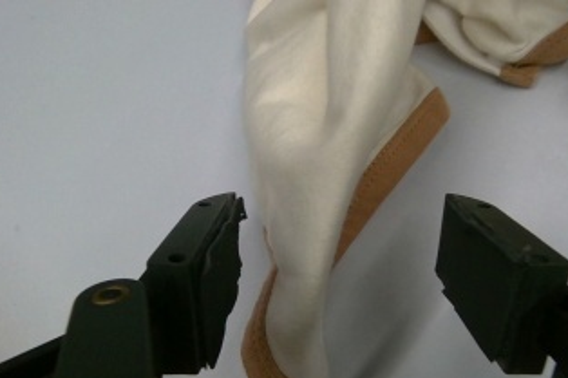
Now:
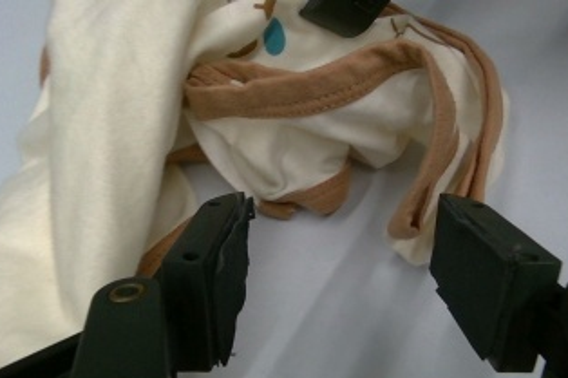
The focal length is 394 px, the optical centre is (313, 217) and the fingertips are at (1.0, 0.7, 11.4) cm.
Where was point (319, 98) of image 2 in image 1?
out of view
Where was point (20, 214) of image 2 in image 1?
[279, 75]
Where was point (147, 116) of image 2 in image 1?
out of view
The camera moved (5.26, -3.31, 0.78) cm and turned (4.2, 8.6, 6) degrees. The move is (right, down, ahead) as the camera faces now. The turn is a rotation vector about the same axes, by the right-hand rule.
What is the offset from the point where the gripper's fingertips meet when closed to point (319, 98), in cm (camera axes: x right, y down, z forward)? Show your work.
Same point in image 1: out of view, so can't triangulate
Estimated depth ≈ 12.7 cm
Right of the camera = (x - centre x) * depth / focal length = (319 - 313) * 12.7 / 394 = 0.2 cm
Down from the camera = (y - centre y) * depth / focal length = (98 - 217) * 12.7 / 394 = -3.8 cm
Offset = (right, down, depth) - fingertips = (0.2, -3.8, 12.7) - (1.0, 0.7, 11.4) = (-0.8, -4.5, 1.3) cm
Would the fingertips close on that exact spot? no
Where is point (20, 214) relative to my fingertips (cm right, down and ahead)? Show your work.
Same point in image 1: (279, 75)
Lens distortion: small
Without the rotation = (279, 75) rotated by (-4.2, -8.6, -6) degrees = (206, 111)
Parallax in x = 206 - 20 = 186 px
Pixels from centre = 206 - 313 = -107 px
Depth = (focal length * move right - pixels from centre * move ahead) / parallax = (394 * 5.26 - (-107) * 0.78) / 186 = (2072.44 - (-83.46)) / 186 = 2155.9 / 186 = 11.6 cm
Right of the camera = (x - centre x) * depth / focal length = (20 - 313) * 11.6 / 394 = -8.6 cm
Down from the camera = (y - centre y) * depth / focal length = (214 - 217) * 11.6 / 394 = -0.1 cm
Offset = (right, down, depth) - fingertips = (-8.6, -0.1, 11.6) - (1.0, 0.7, 11.4) = (-9.6, -0.8, 0.2) cm
Would the fingertips close on that exact spot? no
